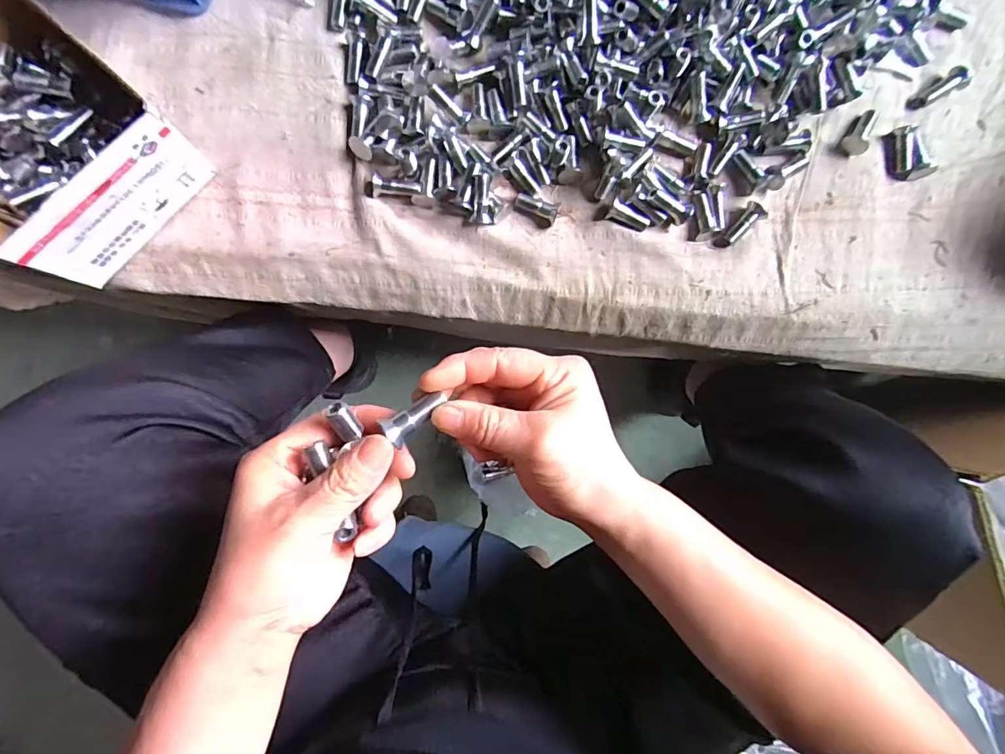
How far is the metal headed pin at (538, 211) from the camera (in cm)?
37.8
